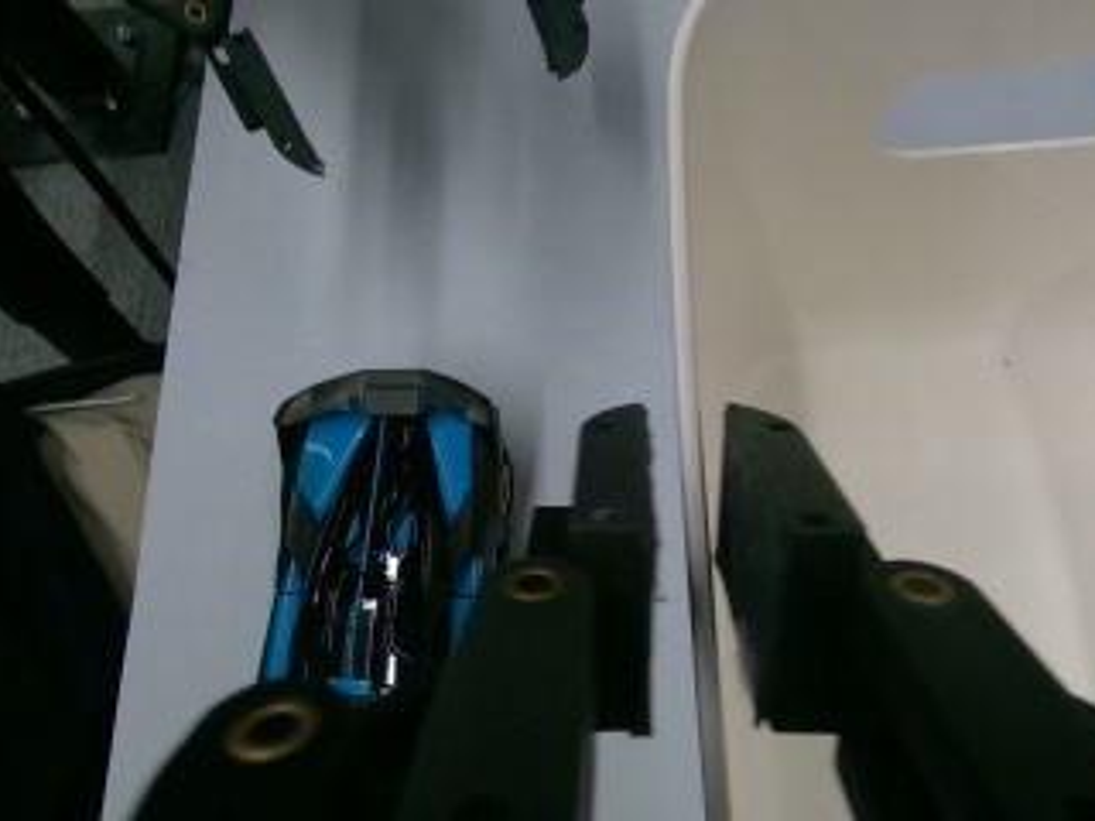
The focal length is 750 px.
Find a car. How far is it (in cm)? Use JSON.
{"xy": [381, 528], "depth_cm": 21.0}
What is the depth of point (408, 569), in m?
0.20
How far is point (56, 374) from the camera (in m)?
0.48
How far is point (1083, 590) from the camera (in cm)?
21.2
